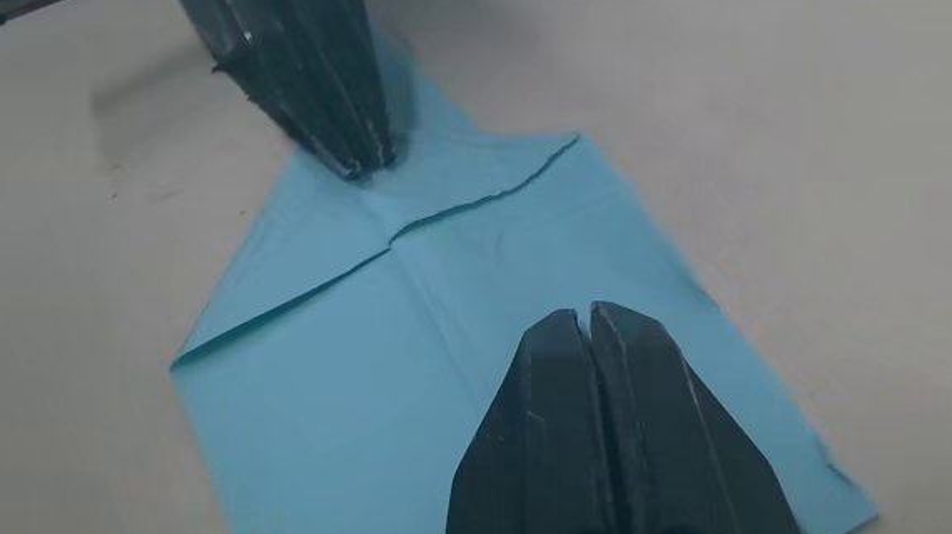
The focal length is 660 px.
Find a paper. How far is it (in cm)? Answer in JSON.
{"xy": [339, 371], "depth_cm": 10.4}
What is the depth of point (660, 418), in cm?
6.7
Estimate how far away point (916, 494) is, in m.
0.087
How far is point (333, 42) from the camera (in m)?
0.119
